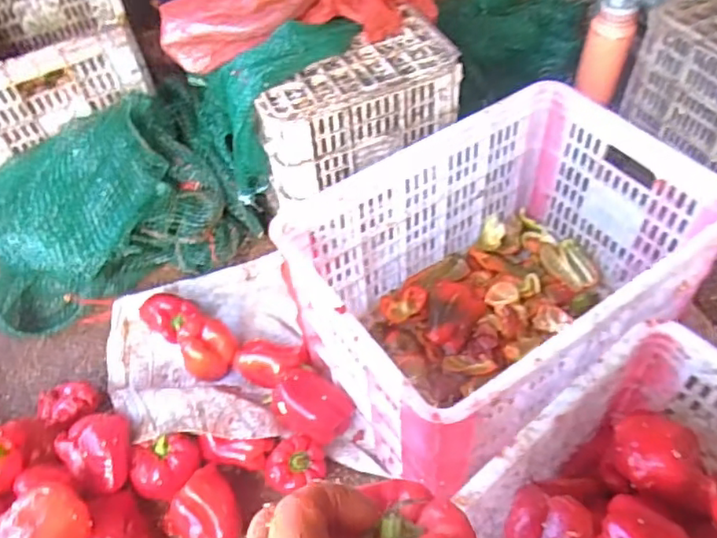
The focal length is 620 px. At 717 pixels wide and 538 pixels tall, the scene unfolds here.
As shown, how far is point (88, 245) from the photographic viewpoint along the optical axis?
1007mm

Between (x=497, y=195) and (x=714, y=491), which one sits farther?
(x=497, y=195)

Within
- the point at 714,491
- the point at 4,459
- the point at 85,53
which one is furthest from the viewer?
the point at 85,53

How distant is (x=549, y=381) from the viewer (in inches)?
28.70

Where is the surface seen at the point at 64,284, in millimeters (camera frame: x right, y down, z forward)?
(-498, 26, 1050)

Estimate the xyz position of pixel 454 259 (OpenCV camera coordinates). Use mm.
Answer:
(165, -16, 1062)

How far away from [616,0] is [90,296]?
3.595 feet

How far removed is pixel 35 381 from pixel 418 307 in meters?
0.625

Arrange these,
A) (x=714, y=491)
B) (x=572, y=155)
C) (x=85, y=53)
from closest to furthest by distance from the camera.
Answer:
(x=714, y=491)
(x=572, y=155)
(x=85, y=53)

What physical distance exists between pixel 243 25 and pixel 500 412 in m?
0.720

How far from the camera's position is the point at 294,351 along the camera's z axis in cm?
94.9

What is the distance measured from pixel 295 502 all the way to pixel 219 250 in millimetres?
857

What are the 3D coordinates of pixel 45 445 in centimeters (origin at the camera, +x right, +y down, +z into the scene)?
(-42.0, 23.7, 83.1)

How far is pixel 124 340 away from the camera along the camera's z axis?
100.4cm

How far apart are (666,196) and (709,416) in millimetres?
317

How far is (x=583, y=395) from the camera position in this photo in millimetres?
620

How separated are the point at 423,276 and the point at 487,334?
15.6 cm

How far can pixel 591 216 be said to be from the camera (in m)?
1.000

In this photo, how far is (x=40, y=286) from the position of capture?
3.476 feet

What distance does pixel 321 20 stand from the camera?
3.366 ft

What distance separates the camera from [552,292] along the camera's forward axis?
40.09 inches

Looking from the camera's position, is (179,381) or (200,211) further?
(200,211)

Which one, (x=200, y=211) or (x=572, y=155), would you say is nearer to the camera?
(x=572, y=155)
